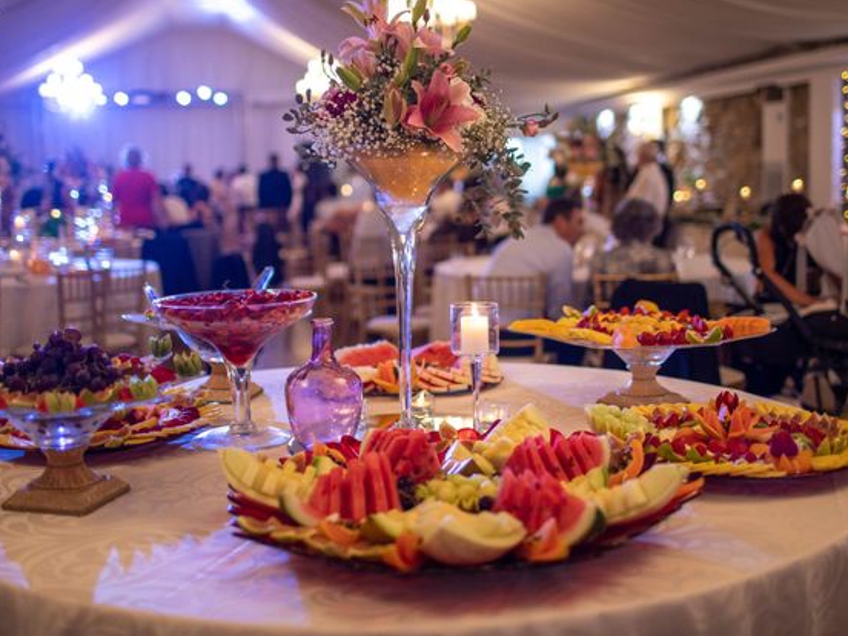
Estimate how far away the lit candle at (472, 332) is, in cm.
193.8
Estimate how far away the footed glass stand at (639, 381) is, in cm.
207.6
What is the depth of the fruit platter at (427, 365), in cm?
235.4
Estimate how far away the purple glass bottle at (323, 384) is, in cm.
171.6
